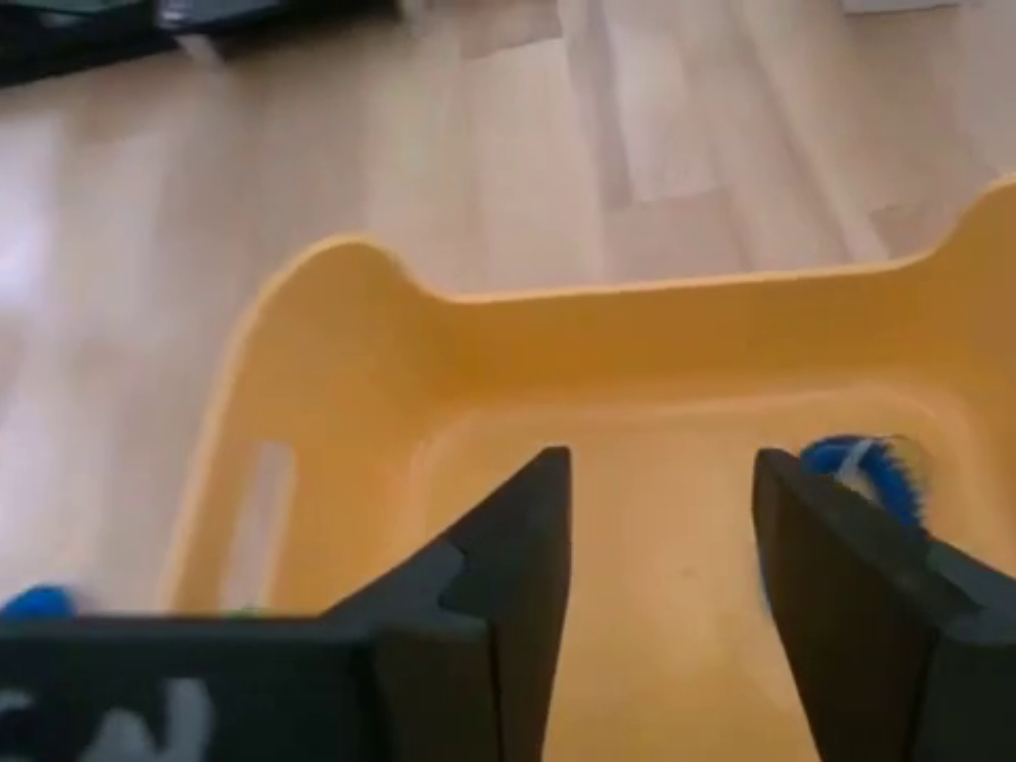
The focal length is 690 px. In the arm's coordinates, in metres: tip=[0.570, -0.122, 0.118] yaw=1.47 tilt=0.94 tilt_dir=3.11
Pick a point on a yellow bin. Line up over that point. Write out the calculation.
Yellow bin: at (1004, 348)
Where the gripper would land: (671, 640)
Error right in the picture ~ 0.091 m
Error up in the picture ~ 0.062 m
Picture right, in the arm's axes = (cos(yaw), sin(yaw)) = (cos(1.47), sin(1.47)) = (0.101, 0.995)
Picture up, in the arm's axes = (-sin(yaw), cos(yaw)) = (-0.995, 0.101)
Move = error right * picture right + error up * picture up = 0.091 * (0.101, 0.995) + 0.062 * (-0.995, 0.101) = (-0.052, 0.097) m
Target = tip + move = (0.570, -0.122) + (-0.052, 0.097) = (0.518, -0.025) m
Length of the move = sqrt((-0.052)**2 + 0.097**2) = 0.110 m
Lined up before moving (within 0.02 m)? 0.110 >= 0.02, so no
